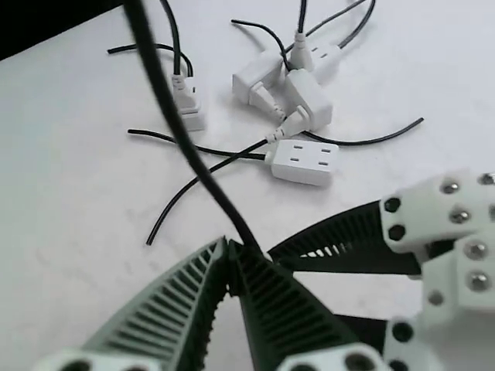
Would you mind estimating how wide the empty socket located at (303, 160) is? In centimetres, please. 3.0 cm
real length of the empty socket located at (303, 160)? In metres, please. 0.050 m
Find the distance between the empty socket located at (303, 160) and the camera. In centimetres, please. 24.5 cm
